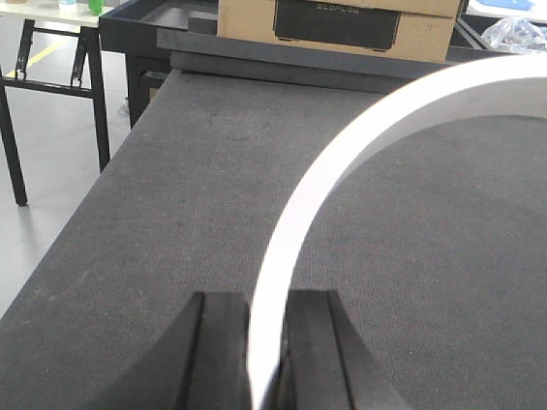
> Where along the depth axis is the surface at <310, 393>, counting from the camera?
7.5 centimeters or so.
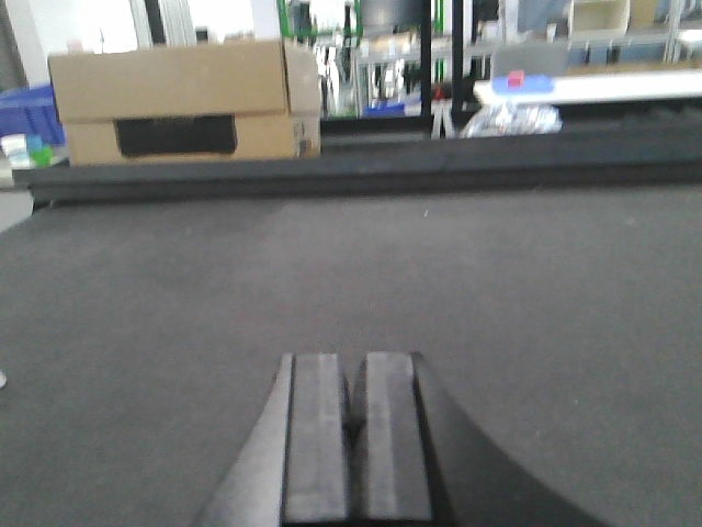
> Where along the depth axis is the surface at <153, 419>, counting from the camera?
49.3 centimeters or so.
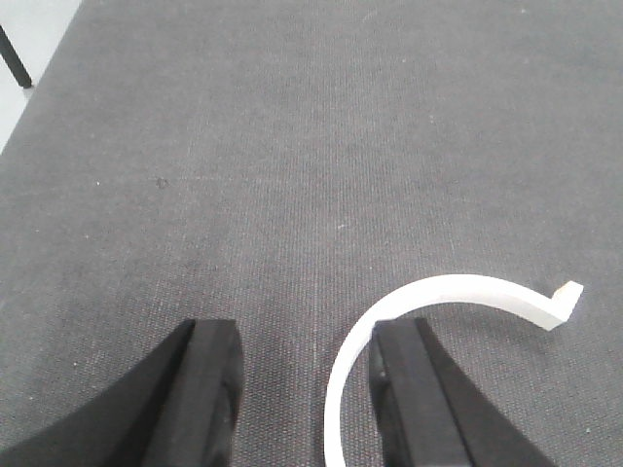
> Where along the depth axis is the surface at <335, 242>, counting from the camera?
32.0 centimeters or so.
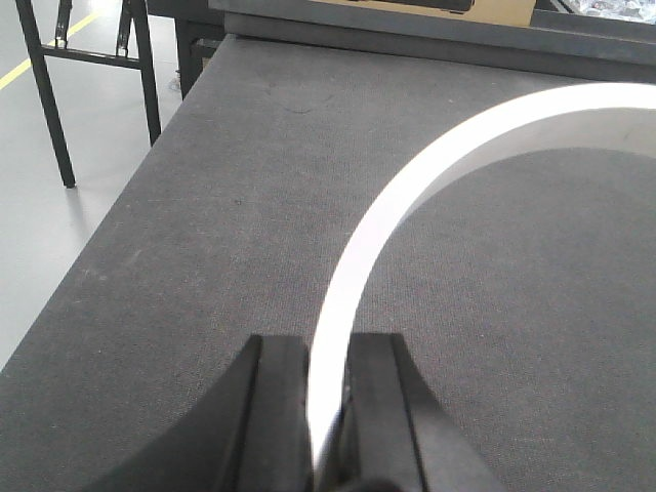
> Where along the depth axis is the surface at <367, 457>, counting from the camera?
7.4 centimeters or so.
